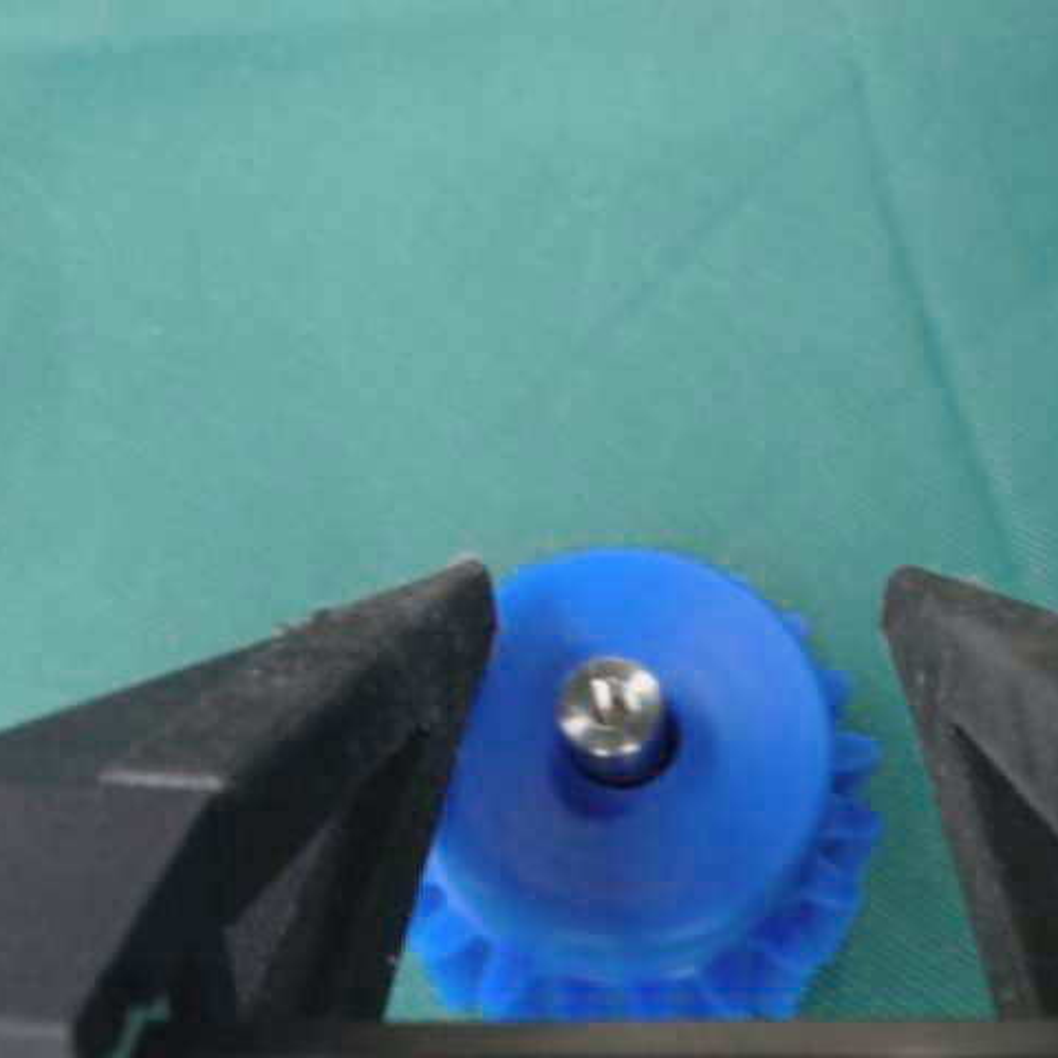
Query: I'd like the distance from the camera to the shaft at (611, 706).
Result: Its depth is about 0.164m.
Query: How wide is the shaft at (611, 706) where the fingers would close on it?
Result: roughly 0.013m
